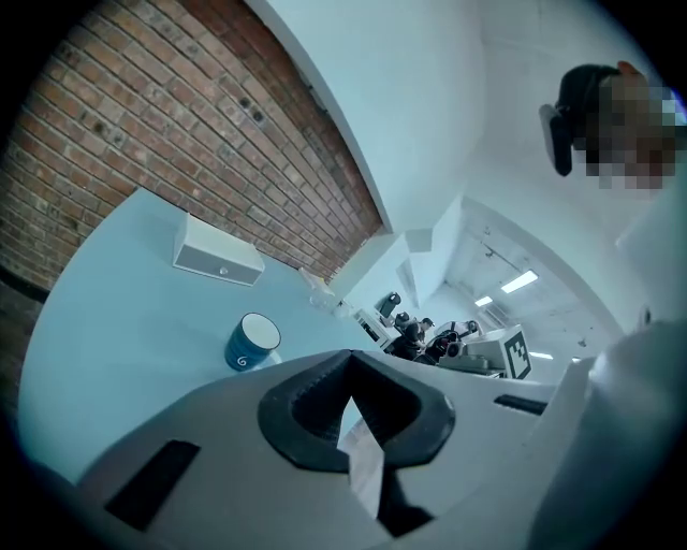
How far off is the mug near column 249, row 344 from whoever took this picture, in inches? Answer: About 8.1 inches.
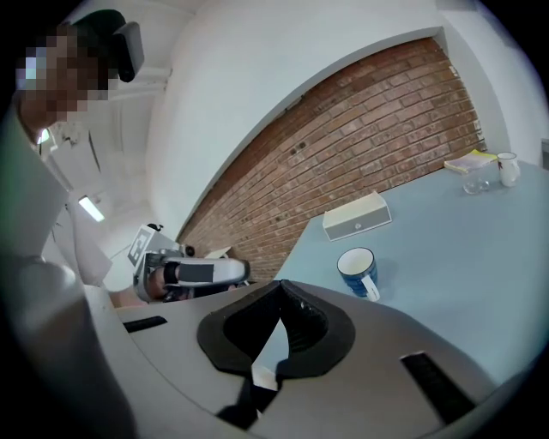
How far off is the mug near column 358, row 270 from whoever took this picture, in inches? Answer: About 8.1 inches.
